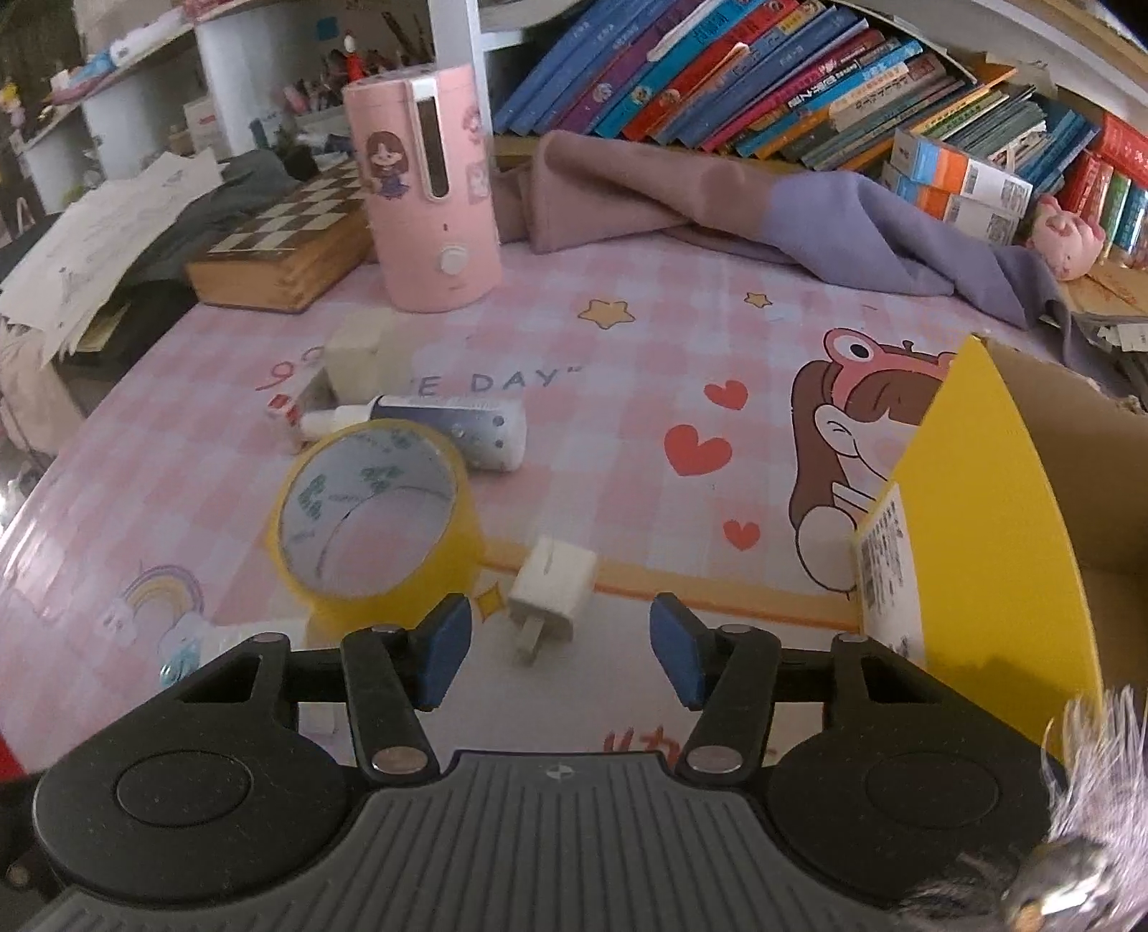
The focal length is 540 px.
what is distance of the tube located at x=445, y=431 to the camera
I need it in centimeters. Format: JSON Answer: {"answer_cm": 23.9}
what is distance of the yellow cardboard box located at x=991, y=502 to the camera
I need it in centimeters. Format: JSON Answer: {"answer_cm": 11.4}
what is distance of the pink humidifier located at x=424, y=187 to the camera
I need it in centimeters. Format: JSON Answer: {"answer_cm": 27.6}
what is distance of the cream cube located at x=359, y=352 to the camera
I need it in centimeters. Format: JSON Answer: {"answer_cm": 24.7}
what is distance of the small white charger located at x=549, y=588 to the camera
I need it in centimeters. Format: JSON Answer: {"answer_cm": 18.8}
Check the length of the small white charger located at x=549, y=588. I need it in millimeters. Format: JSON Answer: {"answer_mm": 48}
